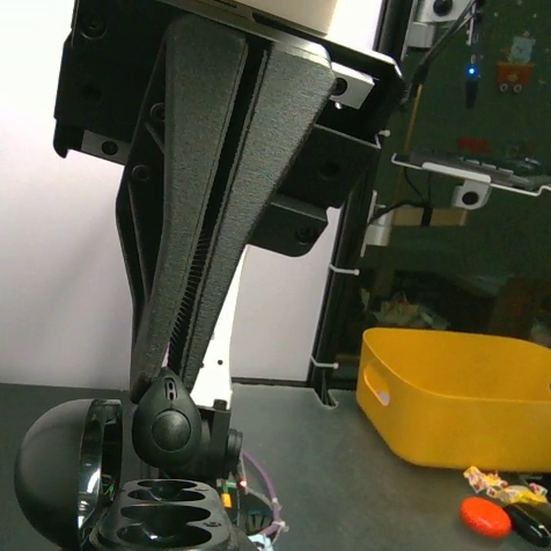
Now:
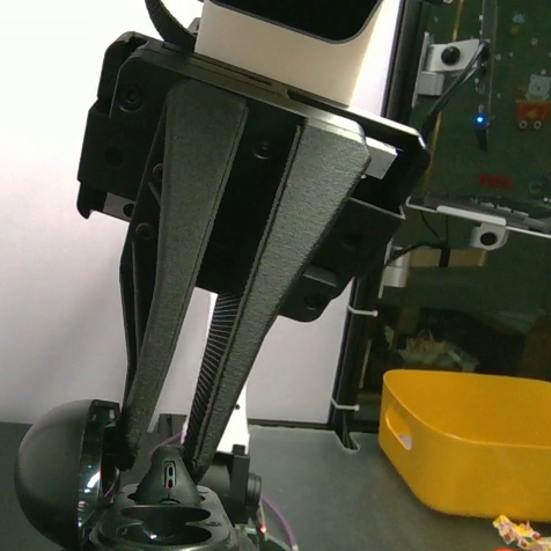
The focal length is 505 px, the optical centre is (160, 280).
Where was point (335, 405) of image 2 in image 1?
[314, 363]
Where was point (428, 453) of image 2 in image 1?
[404, 408]
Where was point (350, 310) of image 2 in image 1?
[331, 268]
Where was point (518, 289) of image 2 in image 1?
[490, 253]
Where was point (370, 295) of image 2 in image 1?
[352, 254]
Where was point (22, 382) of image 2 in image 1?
[0, 342]
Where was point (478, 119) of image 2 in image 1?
[470, 71]
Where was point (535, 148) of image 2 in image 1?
[514, 112]
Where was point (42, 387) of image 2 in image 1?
[21, 346]
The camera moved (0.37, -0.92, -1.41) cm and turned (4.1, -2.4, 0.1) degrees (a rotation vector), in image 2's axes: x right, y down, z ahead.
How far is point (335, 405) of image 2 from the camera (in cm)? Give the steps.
Same point in image 1: (314, 363)
Lens distortion: small
Without the rotation = (314, 363) rotated by (-4.1, 2.4, -0.1) degrees = (340, 402)
Shift in x = 340 - 335 = 5 px, too small to triangulate
Estimated depth ≈ 81.2 cm
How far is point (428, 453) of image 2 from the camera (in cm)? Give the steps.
Same point in image 1: (404, 408)
Lens distortion: small
Without the rotation = (404, 408) rotated by (-4.1, 2.4, -0.1) degrees = (437, 450)
Shift in x = 437 - 428 = 9 px, too small to triangulate
Estimated depth ≈ 63.0 cm
